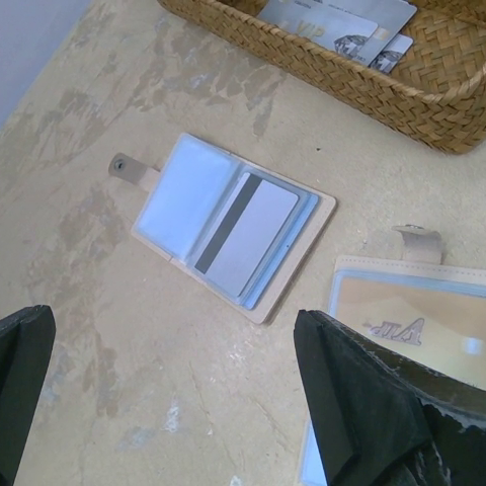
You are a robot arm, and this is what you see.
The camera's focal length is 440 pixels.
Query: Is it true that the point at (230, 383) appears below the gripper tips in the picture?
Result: Yes.
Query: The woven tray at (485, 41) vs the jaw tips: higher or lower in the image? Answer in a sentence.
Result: The woven tray at (485, 41) is higher in the image.
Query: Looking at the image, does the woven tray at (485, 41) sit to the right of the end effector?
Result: Yes
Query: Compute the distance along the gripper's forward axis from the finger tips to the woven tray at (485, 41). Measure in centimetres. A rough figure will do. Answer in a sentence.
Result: Only counting the approach direction, the woven tray at (485, 41) is forward of the fingertip plane by 20 cm.
